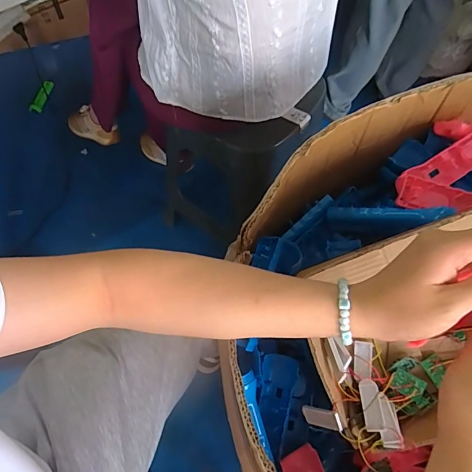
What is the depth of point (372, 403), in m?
0.429
